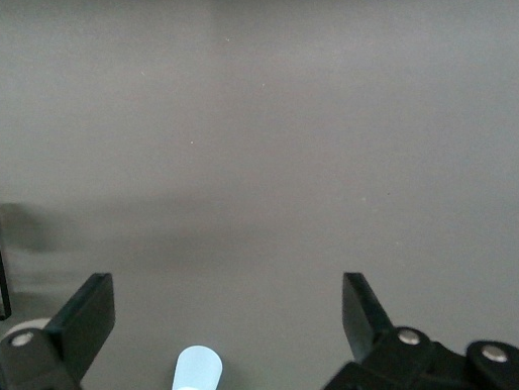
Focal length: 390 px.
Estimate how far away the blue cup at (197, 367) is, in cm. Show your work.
Actual size ≈ 7.6 cm
Endpoints: (175, 367), (222, 367)
Size in the image = 222 - 175 = 47 px
Depth = focal length × actual size / size in the image = 390 × 7.6 / 47 = 63.1 cm
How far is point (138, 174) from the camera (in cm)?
59.9
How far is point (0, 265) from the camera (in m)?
0.63
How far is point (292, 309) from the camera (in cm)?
62.3
